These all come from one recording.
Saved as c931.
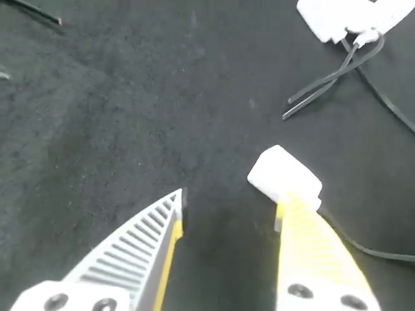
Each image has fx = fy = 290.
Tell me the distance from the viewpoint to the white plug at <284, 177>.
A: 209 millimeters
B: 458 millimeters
A

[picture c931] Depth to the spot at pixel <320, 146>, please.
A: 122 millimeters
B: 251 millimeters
B

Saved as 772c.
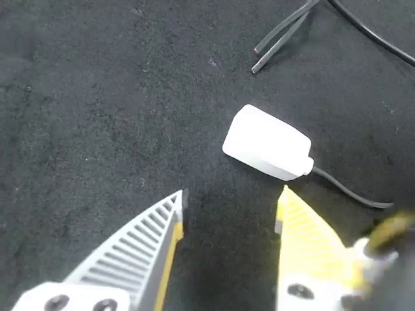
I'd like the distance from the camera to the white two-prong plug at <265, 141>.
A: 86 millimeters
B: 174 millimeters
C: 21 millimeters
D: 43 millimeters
B

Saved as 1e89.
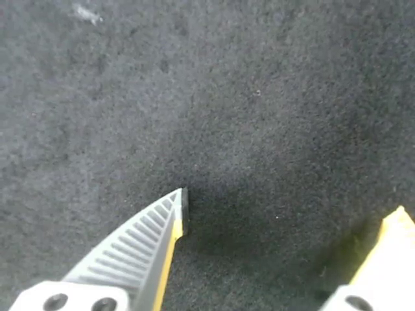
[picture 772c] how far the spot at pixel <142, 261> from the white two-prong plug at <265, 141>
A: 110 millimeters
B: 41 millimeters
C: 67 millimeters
A

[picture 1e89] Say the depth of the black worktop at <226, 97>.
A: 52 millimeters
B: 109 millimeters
B

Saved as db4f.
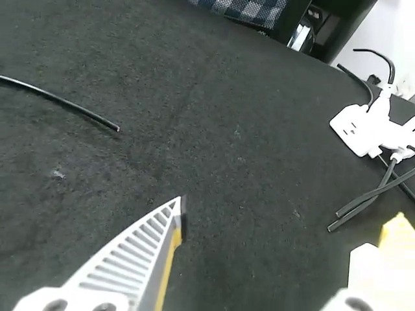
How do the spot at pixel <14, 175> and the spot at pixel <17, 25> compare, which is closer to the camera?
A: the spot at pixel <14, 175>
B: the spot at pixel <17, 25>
A

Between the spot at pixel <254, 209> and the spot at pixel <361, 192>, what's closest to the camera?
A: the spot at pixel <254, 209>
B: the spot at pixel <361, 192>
A

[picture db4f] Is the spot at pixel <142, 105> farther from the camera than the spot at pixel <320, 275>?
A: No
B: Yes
B

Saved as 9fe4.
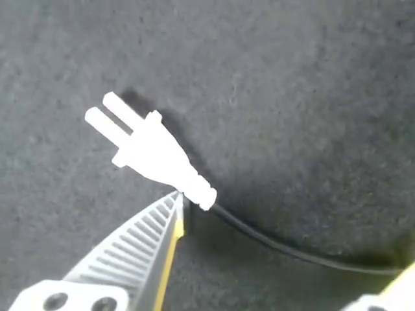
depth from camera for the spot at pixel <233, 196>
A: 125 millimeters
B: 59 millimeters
A

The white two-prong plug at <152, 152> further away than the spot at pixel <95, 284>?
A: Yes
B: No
A

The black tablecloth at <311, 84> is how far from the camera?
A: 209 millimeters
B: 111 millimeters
B

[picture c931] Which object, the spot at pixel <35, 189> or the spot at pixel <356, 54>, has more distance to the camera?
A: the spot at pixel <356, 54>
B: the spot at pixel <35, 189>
A

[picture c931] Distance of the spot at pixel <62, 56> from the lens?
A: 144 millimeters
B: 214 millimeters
B

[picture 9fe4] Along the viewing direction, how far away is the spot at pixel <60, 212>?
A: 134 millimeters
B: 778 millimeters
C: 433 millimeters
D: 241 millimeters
A

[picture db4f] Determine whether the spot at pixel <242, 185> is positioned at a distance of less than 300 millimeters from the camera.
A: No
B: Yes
B

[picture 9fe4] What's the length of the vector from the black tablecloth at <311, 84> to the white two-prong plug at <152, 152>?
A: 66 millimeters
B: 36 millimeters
A

